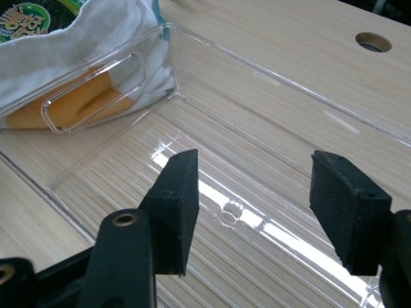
<question>The bag near x=38, y=71 closer than 10 inches to the lens?</question>
<answer>Yes.</answer>
<question>Pixel x=278, y=286 closer than 20 inches to the lens?</question>
<answer>Yes.</answer>
<question>The ribbed tray floor near x=120, y=179 closer than 5 inches to the lens?</question>
<answer>No.</answer>
<question>The packet near x=14, y=16 closer than 20 inches to the lens?</question>
<answer>Yes.</answer>
<question>Pixel x=279, y=14 closer than 30 inches to the lens?</question>
<answer>Yes.</answer>
<question>Pixel x=117, y=140 closer than 6 inches to the lens?</question>
<answer>No.</answer>
<question>Is pixel x=302, y=283 farther from the camera than pixel x=58, y=269, or is it the other way around? Answer in a sentence.</question>
<answer>In terms of distance to the camera, between pixel x=302, y=283 and pixel x=58, y=269 the larger belongs to pixel x=302, y=283.</answer>
<question>depth from camera for pixel x=36, y=175
Answer in a sentence.</question>
<answer>The scene depth at pixel x=36, y=175 is 9.4 inches.</answer>
